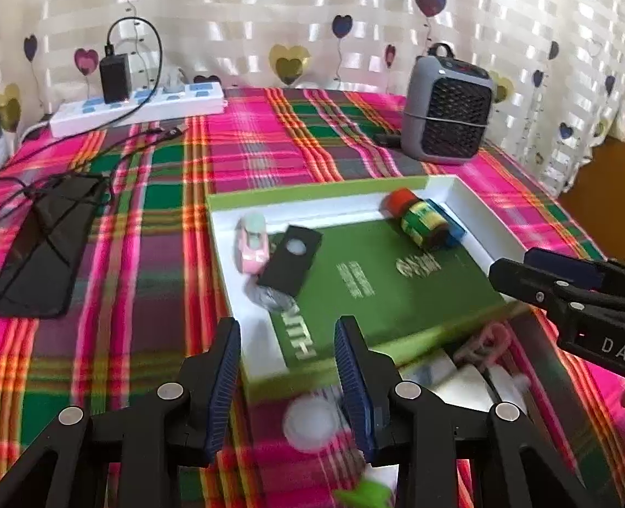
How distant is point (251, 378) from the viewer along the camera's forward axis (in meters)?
0.147

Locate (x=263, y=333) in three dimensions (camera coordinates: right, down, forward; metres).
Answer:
(-0.029, 0.049, 0.201)

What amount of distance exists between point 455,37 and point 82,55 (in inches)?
25.65

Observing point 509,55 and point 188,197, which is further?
point 509,55

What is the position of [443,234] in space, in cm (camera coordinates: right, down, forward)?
(11.0, -1.5, 26.7)

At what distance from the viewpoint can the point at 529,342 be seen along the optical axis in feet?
0.730

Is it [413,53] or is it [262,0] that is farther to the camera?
[413,53]

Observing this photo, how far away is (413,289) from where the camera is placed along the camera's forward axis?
0.244m

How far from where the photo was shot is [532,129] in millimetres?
735

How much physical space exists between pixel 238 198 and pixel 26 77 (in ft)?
1.425

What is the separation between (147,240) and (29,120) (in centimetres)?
37.5

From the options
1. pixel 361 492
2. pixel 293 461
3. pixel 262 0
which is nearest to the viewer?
pixel 361 492

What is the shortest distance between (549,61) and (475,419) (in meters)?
0.983

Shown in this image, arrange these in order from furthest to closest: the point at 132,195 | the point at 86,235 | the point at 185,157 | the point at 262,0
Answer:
the point at 262,0
the point at 185,157
the point at 132,195
the point at 86,235

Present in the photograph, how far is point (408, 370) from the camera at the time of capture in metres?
0.190

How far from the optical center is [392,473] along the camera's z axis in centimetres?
13.0

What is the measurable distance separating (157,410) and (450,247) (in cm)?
27.0

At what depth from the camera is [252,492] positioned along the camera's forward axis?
0.446 ft

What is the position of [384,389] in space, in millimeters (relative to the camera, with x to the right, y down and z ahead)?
(19, 35, 81)

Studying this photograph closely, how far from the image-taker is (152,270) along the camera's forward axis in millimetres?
223

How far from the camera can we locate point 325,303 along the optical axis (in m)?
0.224

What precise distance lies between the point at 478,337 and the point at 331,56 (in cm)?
49.6

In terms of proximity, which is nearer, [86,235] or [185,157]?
[86,235]
